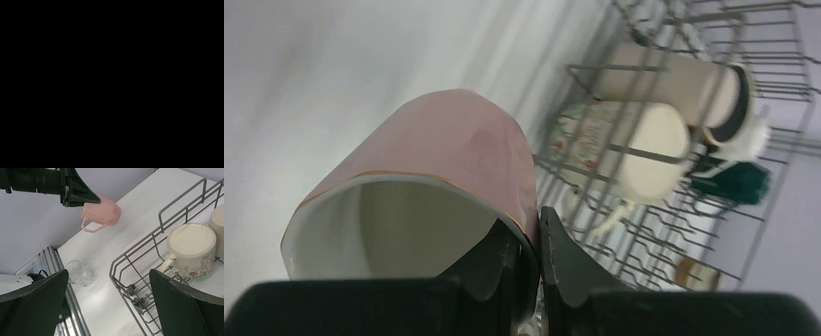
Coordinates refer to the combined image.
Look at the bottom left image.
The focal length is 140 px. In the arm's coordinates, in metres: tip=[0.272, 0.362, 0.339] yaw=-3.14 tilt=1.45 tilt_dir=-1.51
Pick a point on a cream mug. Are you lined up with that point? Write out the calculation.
Cream mug: at (190, 246)
Going straight down, the gripper lands at: (148, 313)
Offset right in the image ≈ 0.126 m
Offset up in the image ≈ 0.111 m
Image right, in the arm's axes = (cos(yaw), sin(yaw)) = (cos(-3.14), sin(-3.14)) = (-1.000, -0.002)
Image up, in the arm's axes = (-sin(yaw), cos(yaw)) = (0.002, -1.000)
Move = offset right × image right + offset up × image up = 0.126 × (-1.000, -0.002) + 0.111 × (0.002, -1.000) = (-0.126, -0.111) m
Goal = tip + move = (0.272, 0.362) + (-0.126, -0.111) = (0.146, 0.251) m
Distance to move = √((-0.126)² + (-0.111)²) = 0.168 m
Lined up (within 0.02 m)? 0.168 ≥ 0.02, so no
